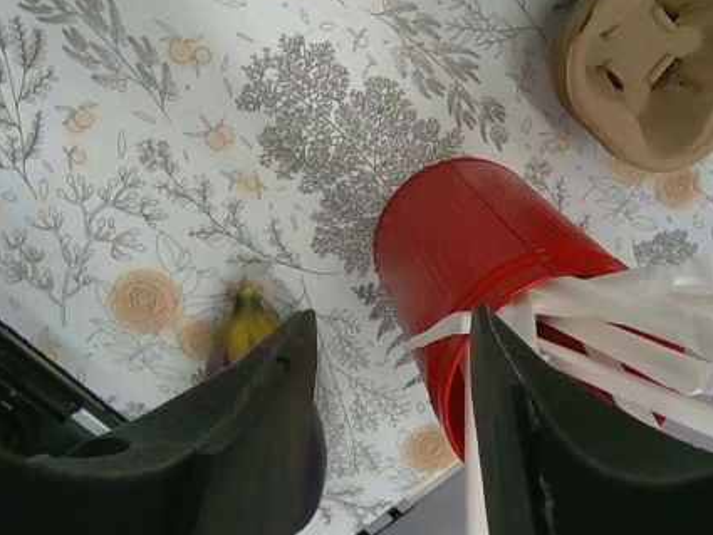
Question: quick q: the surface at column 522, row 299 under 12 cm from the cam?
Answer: no

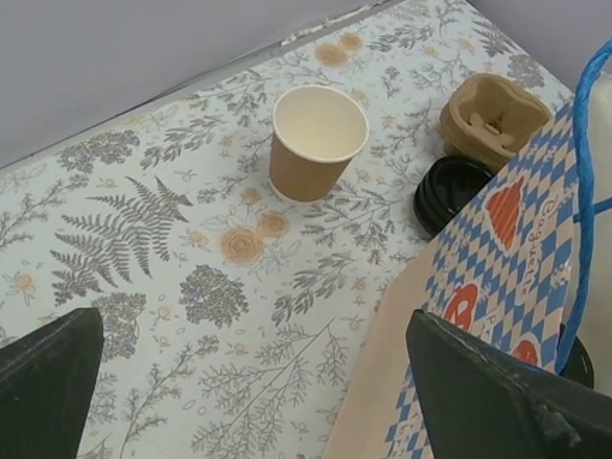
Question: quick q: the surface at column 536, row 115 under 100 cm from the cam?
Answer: yes

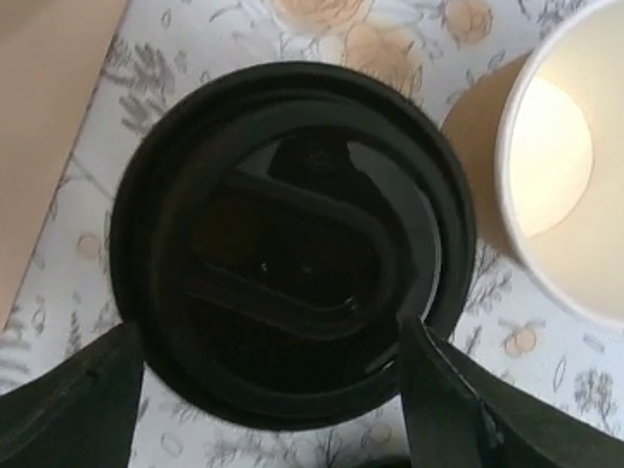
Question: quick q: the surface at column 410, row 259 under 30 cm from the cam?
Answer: yes

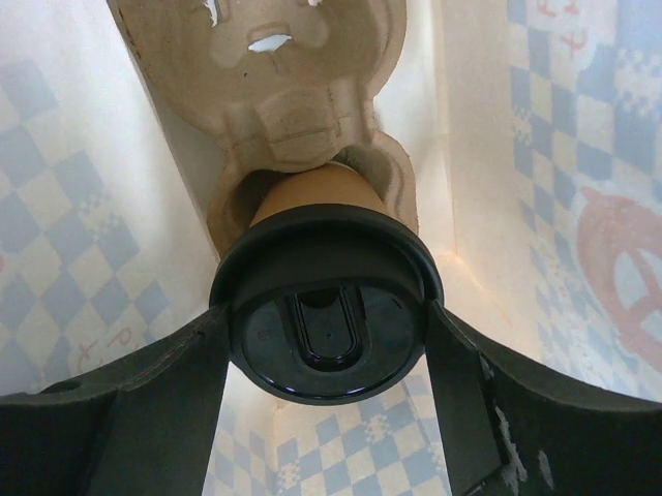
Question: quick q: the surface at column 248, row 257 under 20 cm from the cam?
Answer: yes

